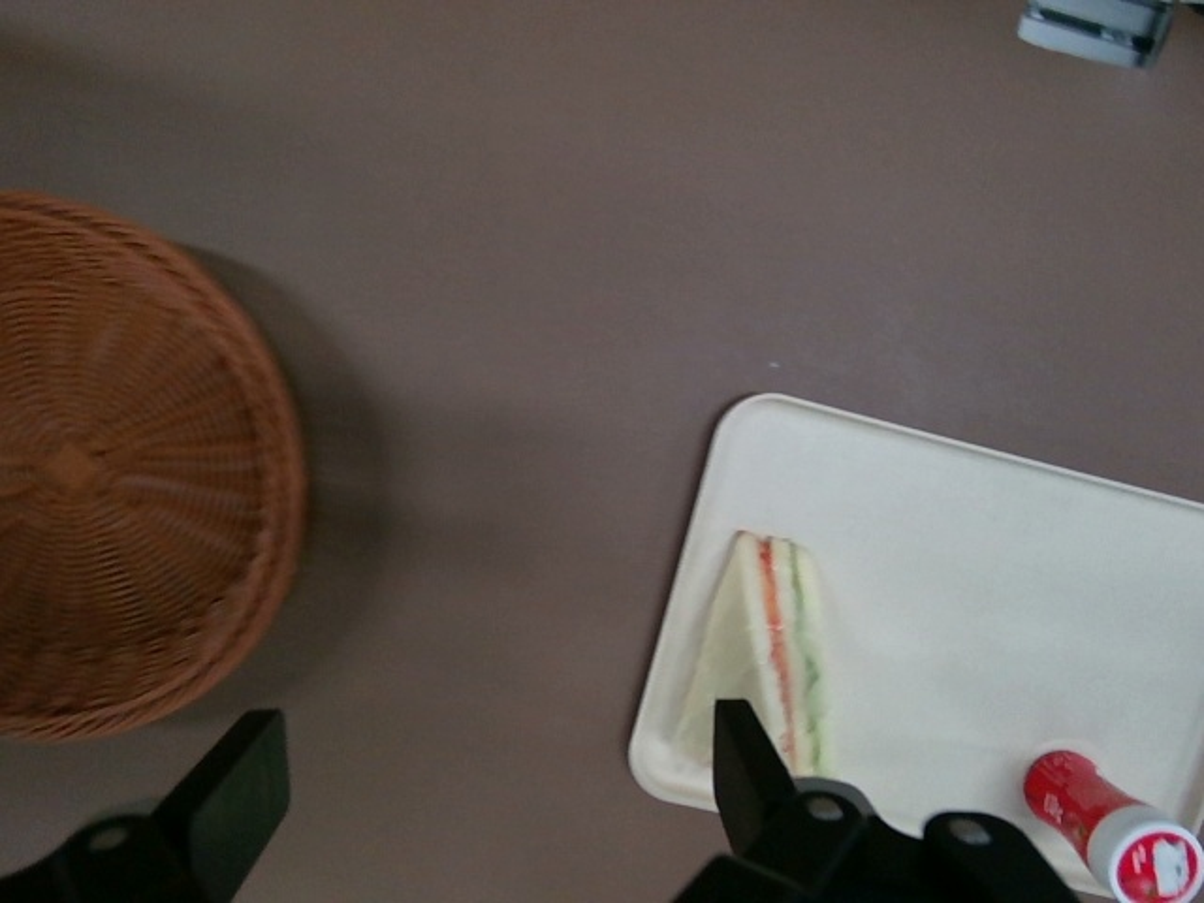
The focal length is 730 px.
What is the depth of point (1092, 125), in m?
0.43
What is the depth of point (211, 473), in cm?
42.9
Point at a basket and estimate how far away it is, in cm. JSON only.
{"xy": [153, 461], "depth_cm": 42.8}
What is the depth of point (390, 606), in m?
0.45
